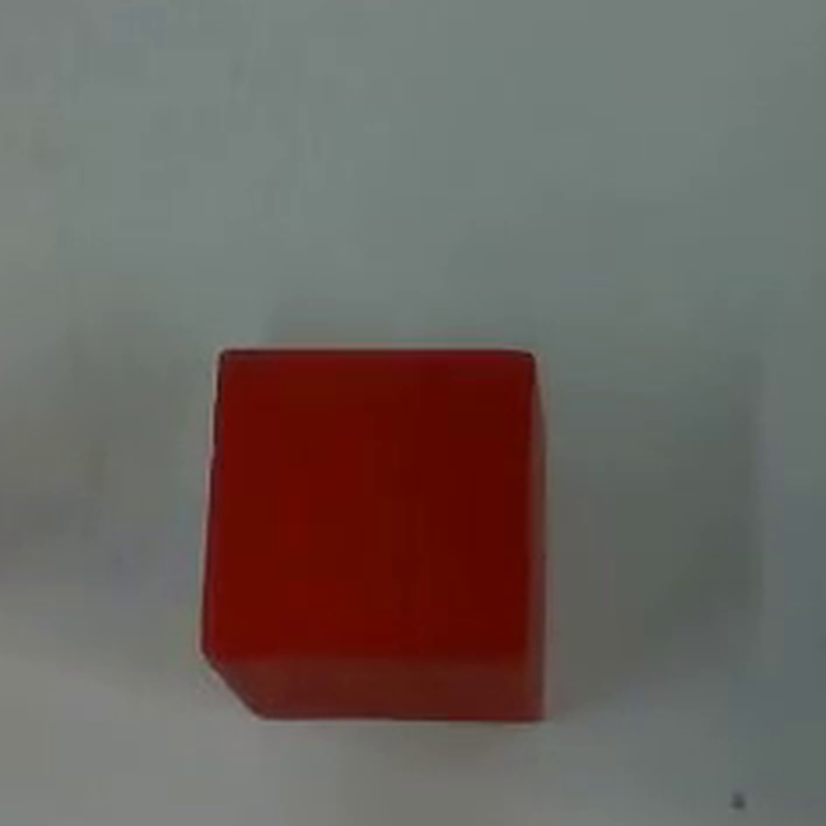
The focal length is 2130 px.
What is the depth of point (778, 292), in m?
0.366
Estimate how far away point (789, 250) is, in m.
0.368
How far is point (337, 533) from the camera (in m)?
0.304
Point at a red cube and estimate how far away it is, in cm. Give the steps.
Position in the image: (376, 481)
Endpoints: (208, 535), (540, 535)
Apparent size = 540 - 208 = 332 px
Actual size ≈ 4.8 cm
Depth = focal length * actual size / apparent size = 2130 * 4.8 / 332 = 30.8 cm
